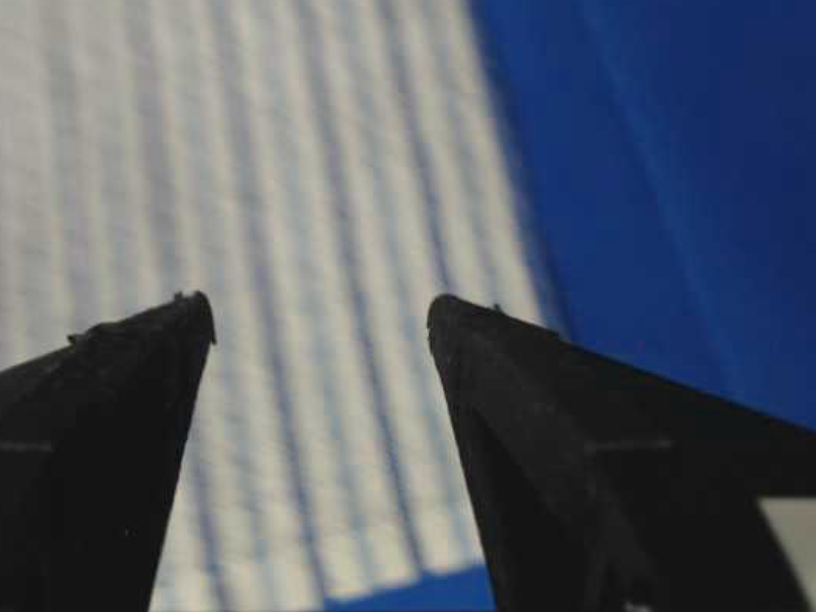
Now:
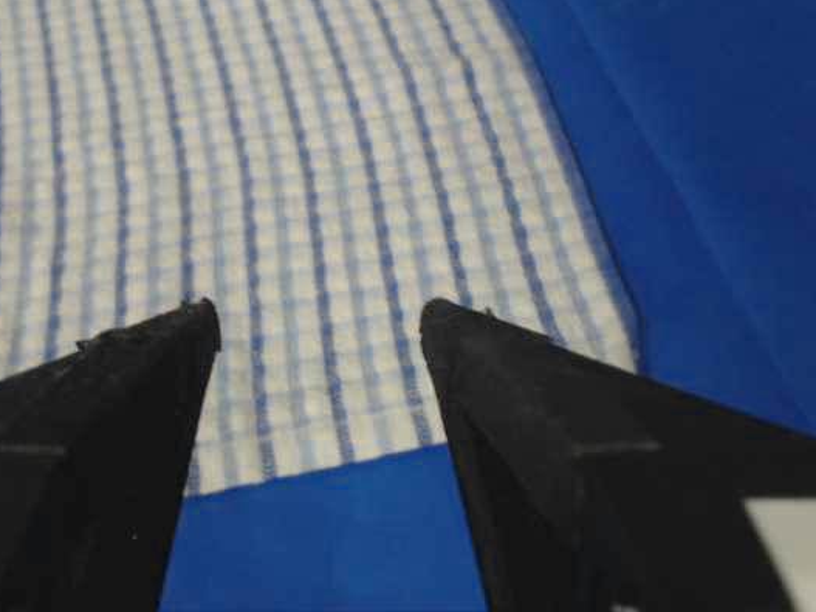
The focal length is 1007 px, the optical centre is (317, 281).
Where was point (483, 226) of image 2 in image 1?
[405, 234]
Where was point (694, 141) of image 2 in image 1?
[669, 103]
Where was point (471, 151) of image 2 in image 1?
[388, 114]
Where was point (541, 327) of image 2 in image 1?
hidden
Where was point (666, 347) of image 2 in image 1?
hidden
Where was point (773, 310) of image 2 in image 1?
[750, 356]
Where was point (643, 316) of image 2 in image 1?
hidden
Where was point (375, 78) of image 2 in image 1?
out of view
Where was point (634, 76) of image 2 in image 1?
out of view
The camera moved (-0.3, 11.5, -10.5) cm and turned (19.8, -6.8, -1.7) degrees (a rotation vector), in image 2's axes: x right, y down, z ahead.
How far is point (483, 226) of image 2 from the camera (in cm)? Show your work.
In image 1: (405, 234)
Lens distortion: small
Corrected for the turn = (405, 234) rotated by (-19.8, 6.8, 1.7) degrees = (531, 599)
Disparity in y = 599 - 226 = 373 px
Pixels from centre = 599 - 281 = 318 px
Depth = (focal length * move down - pixels from centre * move ahead) / disparity = (1007 * 11.5 - 318 * (-10.5)) / 373 = (11580.5 - (-3339)) / 373 = 14919.5 / 373 = 40.0 cm
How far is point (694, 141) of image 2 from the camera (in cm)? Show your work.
In image 1: (669, 103)
Lens distortion: small
Corrected for the turn = (669, 103) rotated by (-19.8, 6.8, 1.7) degrees = (811, 468)
Disparity in y = 468 - 141 = 327 px
Pixels from centre = 468 - 281 = 187 px
Depth = (focal length * move down - pixels from centre * move ahead) / disparity = (1007 * 11.5 - 187 * (-10.5)) / 327 = (11580.5 - (-1963.5)) / 327 = 13544 / 327 = 41.4 cm
